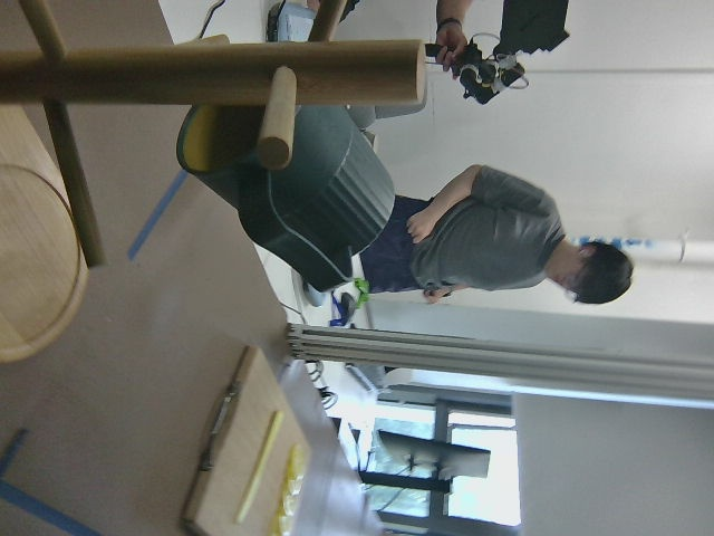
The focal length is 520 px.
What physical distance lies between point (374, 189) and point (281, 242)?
7.3 centimetres

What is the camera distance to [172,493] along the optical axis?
56.1 centimetres

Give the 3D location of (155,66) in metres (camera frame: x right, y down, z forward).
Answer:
(-0.085, -0.086, 0.217)

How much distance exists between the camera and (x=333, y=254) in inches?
11.29

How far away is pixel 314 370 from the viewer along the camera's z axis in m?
1.149

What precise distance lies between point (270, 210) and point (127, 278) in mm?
304

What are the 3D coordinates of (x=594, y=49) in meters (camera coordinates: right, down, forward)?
(1.041, -0.974, 2.279)

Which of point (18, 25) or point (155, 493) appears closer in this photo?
point (18, 25)

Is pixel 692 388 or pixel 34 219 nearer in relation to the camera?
pixel 34 219

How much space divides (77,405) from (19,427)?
0.055 metres

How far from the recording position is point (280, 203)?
0.255 metres

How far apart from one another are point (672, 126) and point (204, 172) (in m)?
2.762

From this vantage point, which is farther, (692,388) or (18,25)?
(692,388)

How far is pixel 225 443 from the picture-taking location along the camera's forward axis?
25.39 inches

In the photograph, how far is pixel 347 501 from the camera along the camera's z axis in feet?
4.208

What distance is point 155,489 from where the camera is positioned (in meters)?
0.532

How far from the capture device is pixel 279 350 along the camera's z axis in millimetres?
834

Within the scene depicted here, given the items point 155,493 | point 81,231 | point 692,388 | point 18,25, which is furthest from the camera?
point 692,388

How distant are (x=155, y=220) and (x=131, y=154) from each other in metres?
0.069

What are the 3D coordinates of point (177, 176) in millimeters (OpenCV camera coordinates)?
(-189, -99, 546)

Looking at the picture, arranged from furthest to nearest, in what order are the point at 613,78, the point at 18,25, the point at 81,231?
1. the point at 613,78
2. the point at 18,25
3. the point at 81,231

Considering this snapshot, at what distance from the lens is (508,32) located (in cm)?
104.4

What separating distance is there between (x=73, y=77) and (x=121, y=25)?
0.272m
